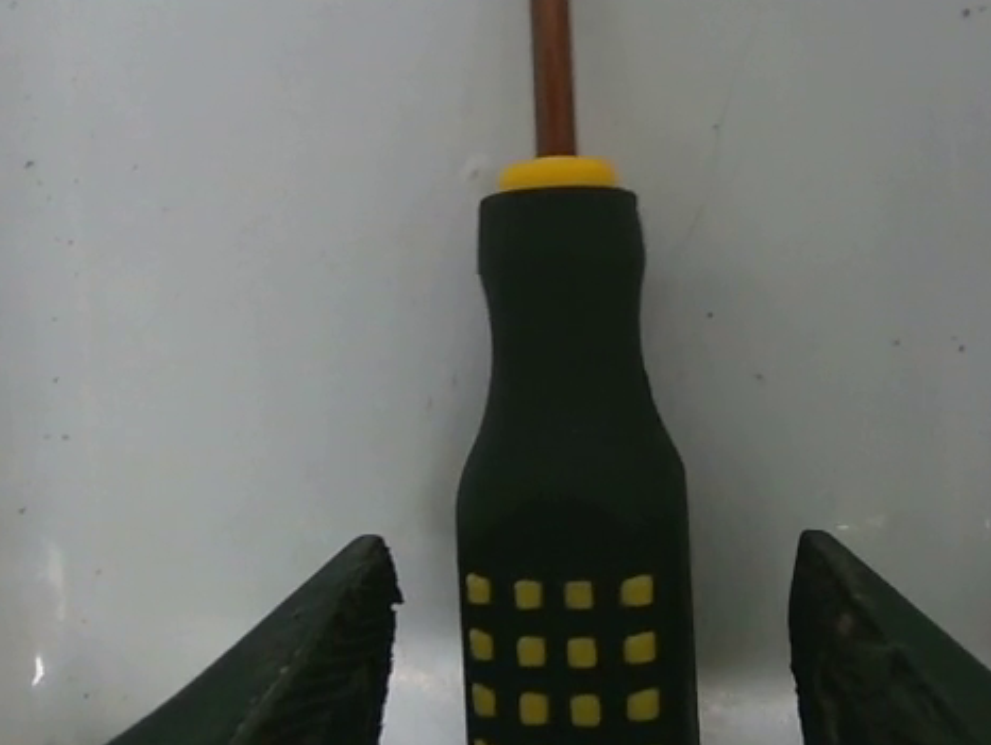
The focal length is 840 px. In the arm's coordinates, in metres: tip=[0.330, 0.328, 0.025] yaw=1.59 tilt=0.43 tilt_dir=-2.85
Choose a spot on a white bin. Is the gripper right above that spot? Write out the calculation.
White bin: at (186, 147)
Going straight down, the gripper lands at: (593, 580)
Gap right in the image ≈ -0.056 m
Gap up in the image ≈ 0.051 m
Image right, in the arm's axes = (cos(yaw), sin(yaw)) = (cos(1.59), sin(1.59)) = (-0.019, 1.000)
Image up, in the arm's axes = (-sin(yaw), cos(yaw)) = (-1.000, -0.019)
Move = gap right * image right + gap up * image up = -0.056 * (-0.019, 1.000) + 0.051 * (-1.000, -0.019) = (-0.050, -0.057) m
Goal = tip + move = (0.330, 0.328) + (-0.050, -0.057) = (0.280, 0.271) m
Length of the move = sqrt((-0.050)^2 + (-0.057)^2) = 0.076 m
Lined up (within 0.02 m)? 0.076 >= 0.02, so no
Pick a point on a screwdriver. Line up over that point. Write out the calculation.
Screwdriver: at (573, 403)
Going straight down, the gripper lands at: (593, 580)
Gap right in the image ≈ -0.002 m
Gap up in the image ≈ 0.021 m
Image right, in the arm's axes = (cos(yaw), sin(yaw)) = (cos(1.59), sin(1.59)) = (-0.019, 1.000)
Image up, in the arm's axes = (-sin(yaw), cos(yaw)) = (-1.000, -0.019)
Move = gap right * image right + gap up * image up = -0.002 * (-0.019, 1.000) + 0.021 * (-1.000, -0.019) = (-0.021, -0.002) m
Goal = tip + move = (0.330, 0.328) + (-0.021, -0.002) = (0.309, 0.326) m
Length of the move = sqrt((-0.021)^2 + (-0.002)^2) = 0.021 m
Already lined up (within 0.02 m)? 0.021 >= 0.02, so no
